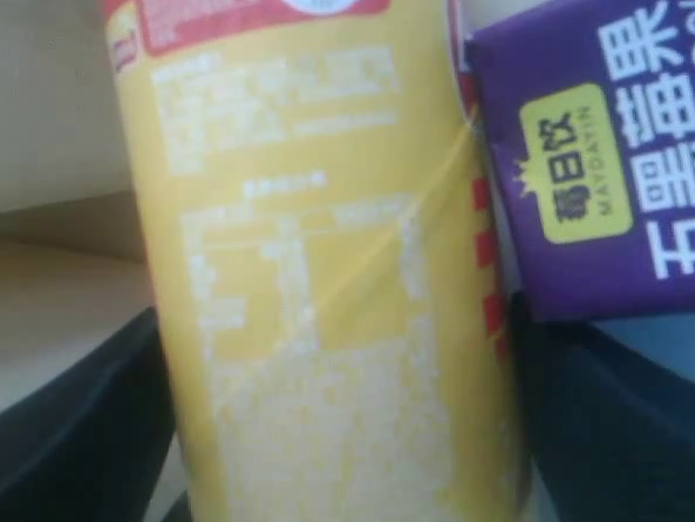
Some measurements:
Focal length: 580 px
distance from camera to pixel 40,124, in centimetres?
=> It's roughly 14 cm from the lens.
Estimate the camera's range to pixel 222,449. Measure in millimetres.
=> Depth: 70 mm.
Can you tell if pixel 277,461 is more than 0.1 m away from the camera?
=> no
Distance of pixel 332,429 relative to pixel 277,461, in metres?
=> Roughly 0.02 m.
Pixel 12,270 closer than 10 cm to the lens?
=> no
